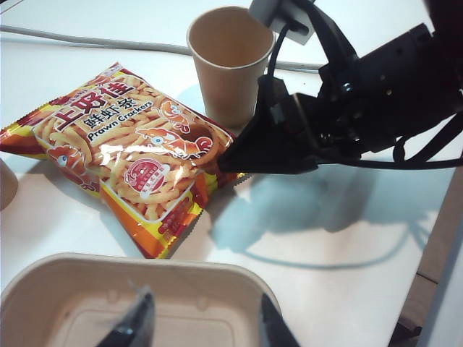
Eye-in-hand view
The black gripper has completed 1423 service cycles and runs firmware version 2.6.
Q1. If I wanted my jaws lined up with the box at pixel <86, 303>, how far would I slide sideways (m)? Answer in a sentence.
A1. My estimate is 0.110 metres to the left.

Q2. Range to the box at pixel <86, 303> (m)? Tell me briefly.
A2. Depth: 0.259 metres.

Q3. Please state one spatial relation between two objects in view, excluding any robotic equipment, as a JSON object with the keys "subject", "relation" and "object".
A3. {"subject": "cup", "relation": "next to", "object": "packet of prawn crackers"}

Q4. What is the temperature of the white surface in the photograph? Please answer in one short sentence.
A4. The temperature of the white surface cannot be determined from the photograph.

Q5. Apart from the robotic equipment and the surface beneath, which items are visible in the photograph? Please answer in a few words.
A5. Prawn cracker packet, beige cup, beige container, cable.

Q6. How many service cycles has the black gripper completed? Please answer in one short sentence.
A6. The black gripper has completed 1423 service cycles.

Q7. How far away is the cup at pixel <230, 61> from the hand's fingertips (m)? Tell me briefly.
A7. 0.267 metres in a straight line.

